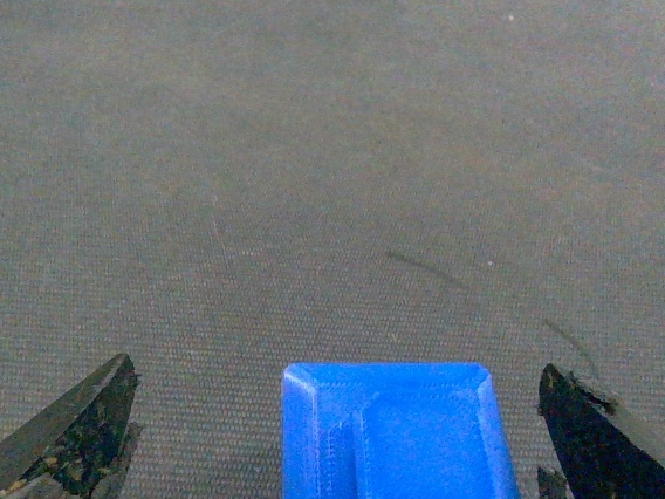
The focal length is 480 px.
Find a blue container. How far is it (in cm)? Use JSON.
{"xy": [396, 451], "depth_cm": 7.3}
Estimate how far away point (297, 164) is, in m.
0.23
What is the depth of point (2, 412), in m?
0.16
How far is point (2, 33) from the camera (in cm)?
29.1
